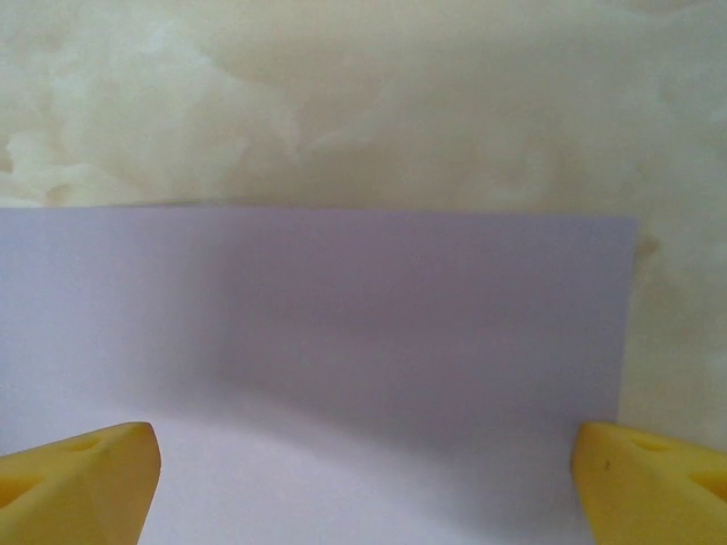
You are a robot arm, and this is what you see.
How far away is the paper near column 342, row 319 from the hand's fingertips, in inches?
approx. 1 inch
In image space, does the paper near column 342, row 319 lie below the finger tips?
no
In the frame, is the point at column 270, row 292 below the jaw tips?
no
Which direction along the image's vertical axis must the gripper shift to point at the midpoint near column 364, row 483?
down
